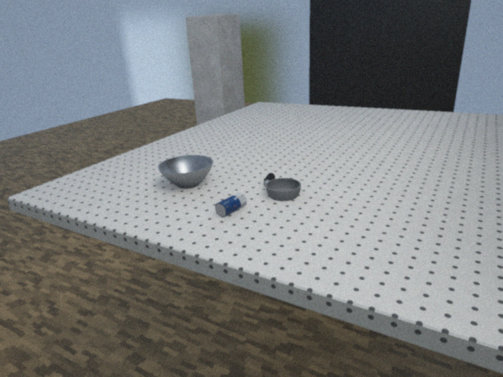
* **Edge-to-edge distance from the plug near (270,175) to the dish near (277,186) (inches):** 0.4
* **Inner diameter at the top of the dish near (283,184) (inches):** 2.3
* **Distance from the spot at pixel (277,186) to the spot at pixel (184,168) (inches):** 8.1
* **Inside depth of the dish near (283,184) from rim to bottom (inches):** 0.7
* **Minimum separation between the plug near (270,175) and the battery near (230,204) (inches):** 3.2
